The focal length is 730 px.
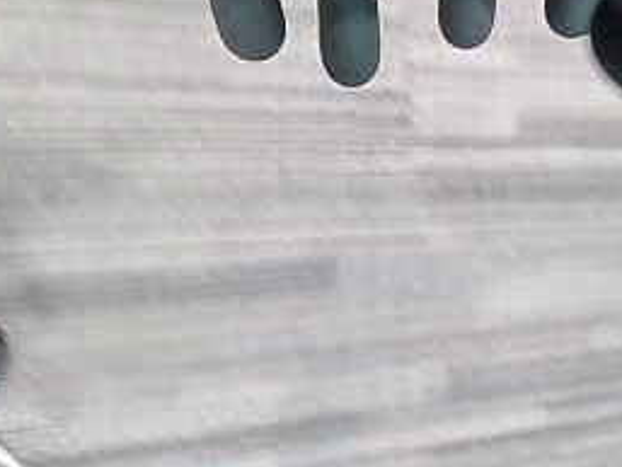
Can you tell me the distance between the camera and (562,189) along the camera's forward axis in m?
0.648

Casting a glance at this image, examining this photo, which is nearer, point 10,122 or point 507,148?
point 10,122

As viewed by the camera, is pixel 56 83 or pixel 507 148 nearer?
pixel 56 83

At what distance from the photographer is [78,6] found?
521 mm

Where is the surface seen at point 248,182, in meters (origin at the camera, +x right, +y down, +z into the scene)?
(-0.047, -0.039, 0.559)

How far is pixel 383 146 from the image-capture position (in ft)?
1.949

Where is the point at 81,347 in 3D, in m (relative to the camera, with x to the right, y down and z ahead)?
(-0.152, 0.074, 0.528)

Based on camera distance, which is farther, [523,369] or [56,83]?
[523,369]

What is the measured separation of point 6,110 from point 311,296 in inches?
9.82

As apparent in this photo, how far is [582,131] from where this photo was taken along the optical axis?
652mm

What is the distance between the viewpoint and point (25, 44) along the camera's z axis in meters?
0.513

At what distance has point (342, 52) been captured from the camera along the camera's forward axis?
16.6cm

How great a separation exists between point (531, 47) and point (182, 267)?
36.0 cm

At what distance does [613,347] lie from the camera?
0.669 metres

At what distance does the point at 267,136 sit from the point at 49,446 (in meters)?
0.254

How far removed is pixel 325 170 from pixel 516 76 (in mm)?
202

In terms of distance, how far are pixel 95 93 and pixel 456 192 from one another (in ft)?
0.964

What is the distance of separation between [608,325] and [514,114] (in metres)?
0.221

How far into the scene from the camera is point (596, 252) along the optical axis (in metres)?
0.661

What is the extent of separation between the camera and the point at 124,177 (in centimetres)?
53.2

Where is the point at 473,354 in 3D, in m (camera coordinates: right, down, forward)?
(0.140, 0.104, 0.627)
